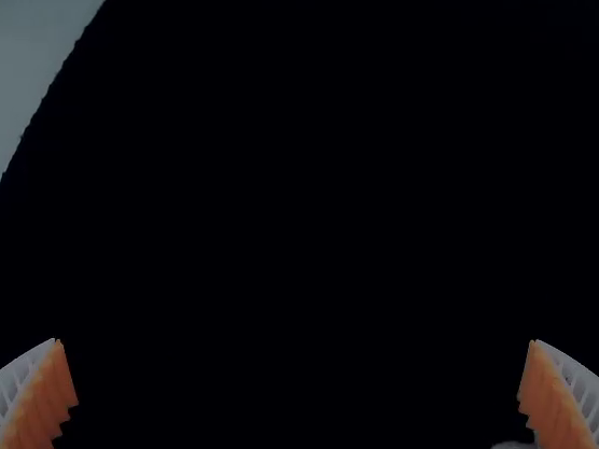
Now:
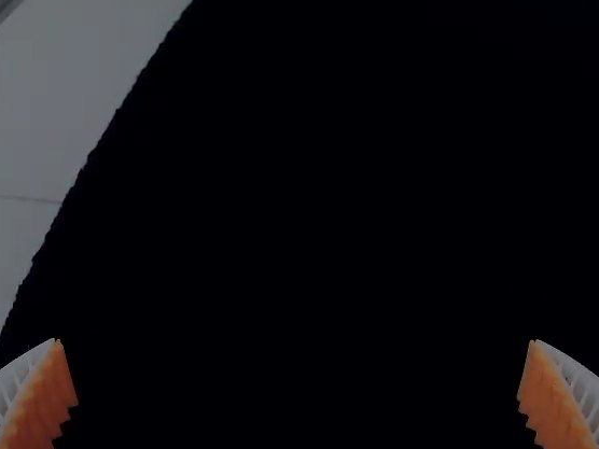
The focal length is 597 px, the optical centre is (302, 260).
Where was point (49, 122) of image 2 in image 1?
out of view
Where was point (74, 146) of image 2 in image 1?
out of view
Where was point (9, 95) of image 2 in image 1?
out of view
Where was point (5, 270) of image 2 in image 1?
out of view
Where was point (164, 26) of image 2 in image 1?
[51, 77]
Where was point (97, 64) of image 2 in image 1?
out of view
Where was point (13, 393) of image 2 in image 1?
on the gripper
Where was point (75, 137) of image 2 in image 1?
out of view
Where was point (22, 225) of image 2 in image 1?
out of view
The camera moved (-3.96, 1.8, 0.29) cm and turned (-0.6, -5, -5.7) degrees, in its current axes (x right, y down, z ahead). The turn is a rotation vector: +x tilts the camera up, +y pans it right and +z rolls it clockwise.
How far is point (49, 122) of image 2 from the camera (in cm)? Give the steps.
In image 1: out of view, so can't triangulate
Estimated depth ≈ 37.0 cm
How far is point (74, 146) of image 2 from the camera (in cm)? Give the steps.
In image 1: out of view, so can't triangulate
Estimated depth ≈ 35.4 cm
